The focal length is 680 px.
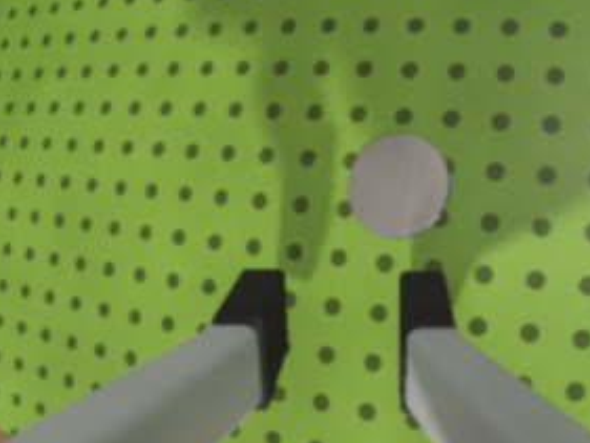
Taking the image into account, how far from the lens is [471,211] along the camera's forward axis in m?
0.142

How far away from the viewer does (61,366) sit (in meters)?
0.187

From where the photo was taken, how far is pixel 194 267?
0.170 m

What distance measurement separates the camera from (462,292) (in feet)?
0.460

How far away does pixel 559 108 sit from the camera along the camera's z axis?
5.34 inches

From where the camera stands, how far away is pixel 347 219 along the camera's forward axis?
0.504 feet

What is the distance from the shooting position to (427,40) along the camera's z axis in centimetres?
15.0
